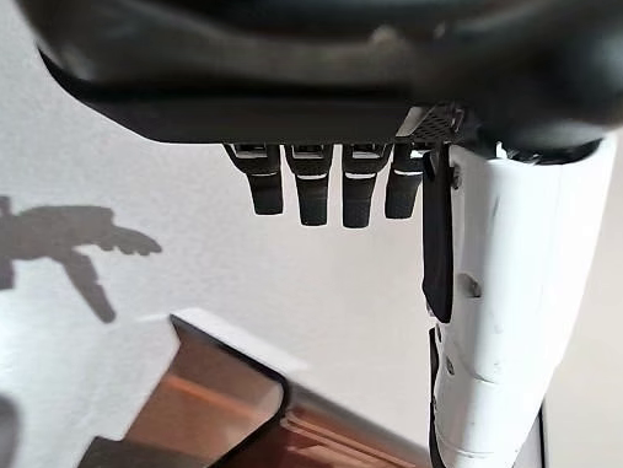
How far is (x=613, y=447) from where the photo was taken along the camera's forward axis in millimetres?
1043

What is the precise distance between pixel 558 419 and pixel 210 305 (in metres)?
1.174

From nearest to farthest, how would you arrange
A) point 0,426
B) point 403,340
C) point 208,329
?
1. point 0,426
2. point 208,329
3. point 403,340

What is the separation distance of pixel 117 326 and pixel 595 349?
1240mm

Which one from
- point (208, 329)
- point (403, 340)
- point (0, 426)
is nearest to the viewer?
point (0, 426)

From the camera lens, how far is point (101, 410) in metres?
0.525

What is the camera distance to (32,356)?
48.9 cm

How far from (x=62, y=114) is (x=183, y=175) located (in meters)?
0.168

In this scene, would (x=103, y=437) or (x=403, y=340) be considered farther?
(x=403, y=340)

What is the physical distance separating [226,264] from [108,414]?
0.261 m

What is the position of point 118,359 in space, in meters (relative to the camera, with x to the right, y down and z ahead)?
(-0.259, 0.170, 0.546)

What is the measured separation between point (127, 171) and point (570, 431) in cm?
138.0

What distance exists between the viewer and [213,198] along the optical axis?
667 millimetres

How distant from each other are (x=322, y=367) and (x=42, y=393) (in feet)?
1.456

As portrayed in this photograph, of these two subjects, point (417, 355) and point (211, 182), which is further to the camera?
point (417, 355)

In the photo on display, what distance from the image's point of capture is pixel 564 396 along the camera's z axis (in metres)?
1.164

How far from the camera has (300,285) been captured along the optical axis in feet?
2.480

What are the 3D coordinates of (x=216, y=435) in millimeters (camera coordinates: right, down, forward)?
(-146, 312, 613)

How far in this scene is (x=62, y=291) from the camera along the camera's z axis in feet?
1.700

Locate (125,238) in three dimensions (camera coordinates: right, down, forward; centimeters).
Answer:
(-25.9, 0.8, 57.5)

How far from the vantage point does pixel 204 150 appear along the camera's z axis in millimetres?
671

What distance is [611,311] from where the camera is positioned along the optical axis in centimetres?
106.7

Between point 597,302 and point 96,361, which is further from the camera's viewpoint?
point 597,302
